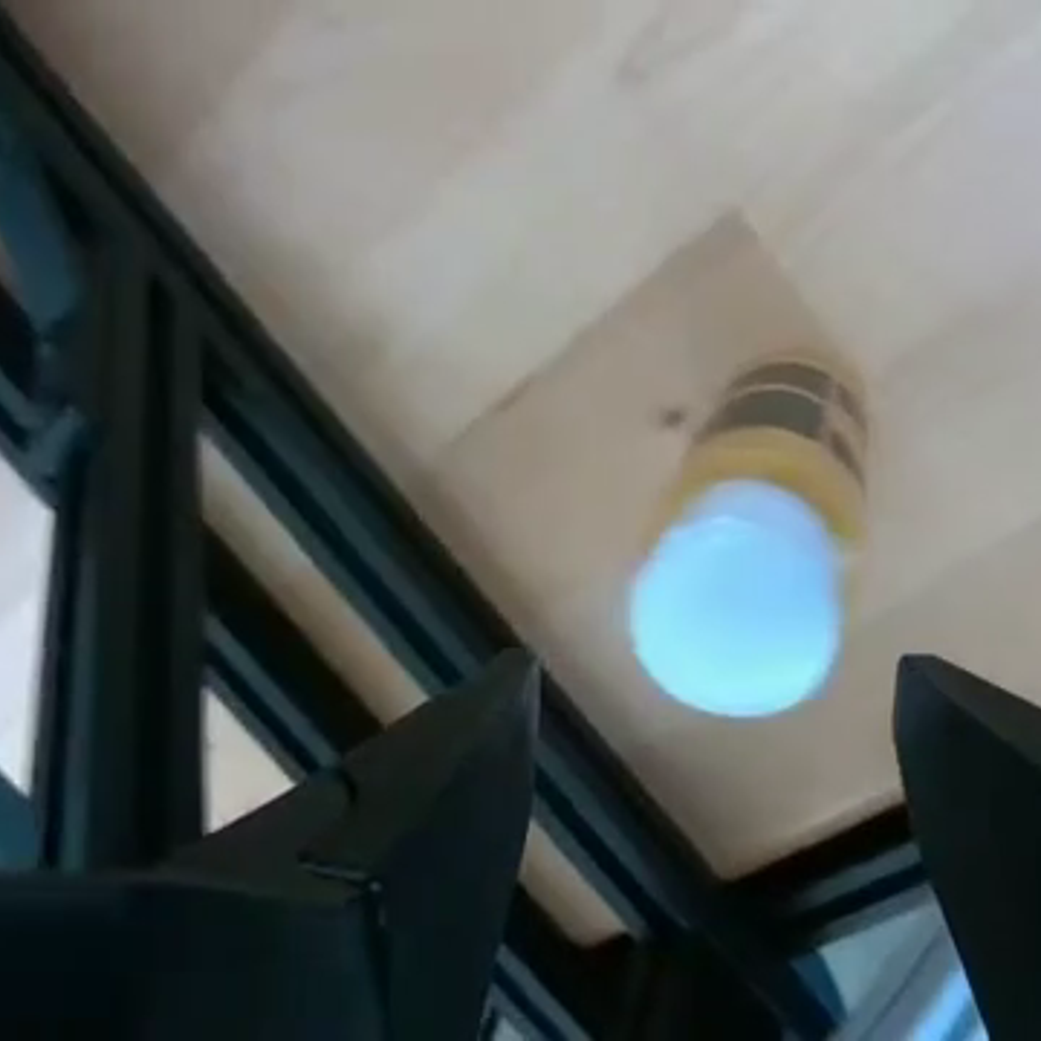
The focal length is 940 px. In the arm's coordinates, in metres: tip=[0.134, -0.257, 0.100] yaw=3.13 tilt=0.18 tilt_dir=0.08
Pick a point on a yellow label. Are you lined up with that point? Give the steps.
Yellow label: at (782, 467)
Where the gripper would land: (724, 639)
Error right in the picture ≈ 0.006 m
Error up in the picture ≈ 0.016 m
Picture right, in the arm's axes = (cos(yaw), sin(yaw)) = (cos(3.13), sin(3.13)) = (-1.000, 0.012)
Picture up, in the arm's axes = (-sin(yaw), cos(yaw)) = (-0.012, -1.000)
Move = error right × picture right + error up × picture up = 0.006 × (-1.000, 0.012) + 0.016 × (-0.012, -1.000) = (-0.006, -0.016) m
Goal = tip + move = (0.134, -0.257) + (-0.006, -0.016) = (0.128, -0.273) m
Length of the move = √((-0.006)² + (-0.016)²) = 0.017 m
Lined up (within 0.02 m)? 0.017 < 0.02, so yes
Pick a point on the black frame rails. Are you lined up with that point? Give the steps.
Black frame rails: at (154, 495)
Where the gripper would land: (724, 639)
Error right in the picture ≈ -0.114 m
Error up in the picture ≈ 0.000 m
Picture right, in the arm's axes = (cos(yaw), sin(yaw)) = (cos(3.13), sin(3.13)) = (-1.000, 0.012)
Picture up, in the arm's axes = (-sin(yaw), cos(yaw)) = (-0.012, -1.000)
Move = error right × picture right + error up × picture up = -0.114 × (-1.000, 0.012) + 0.000 × (-0.012, -1.000) = (0.114, -0.001) m
Goal = tip + move = (0.134, -0.257) + (0.114, -0.001) = (0.248, -0.258) m
Length of the move = √(0.114² + (-0.001)²) = 0.114 m
Lined up (within 0.02 m)? 0.114 ≥ 0.02, so no
